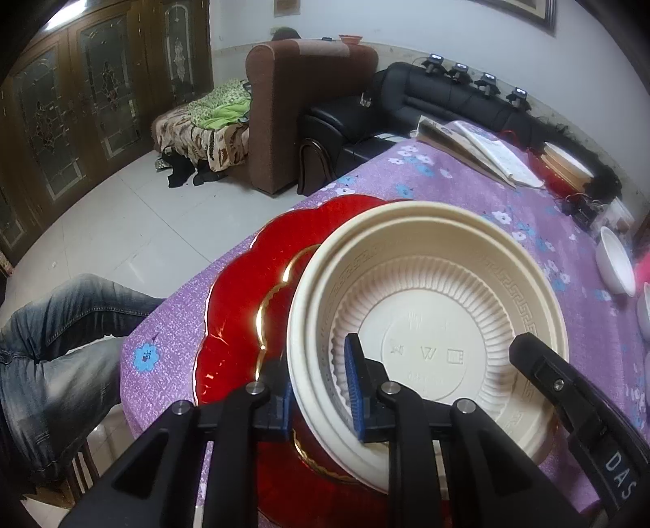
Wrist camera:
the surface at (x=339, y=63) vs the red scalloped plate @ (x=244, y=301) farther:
the surface at (x=339, y=63)
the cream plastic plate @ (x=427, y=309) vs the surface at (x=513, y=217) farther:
the surface at (x=513, y=217)
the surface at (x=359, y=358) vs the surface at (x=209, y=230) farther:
the surface at (x=209, y=230)
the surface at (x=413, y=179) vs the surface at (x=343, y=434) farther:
the surface at (x=413, y=179)
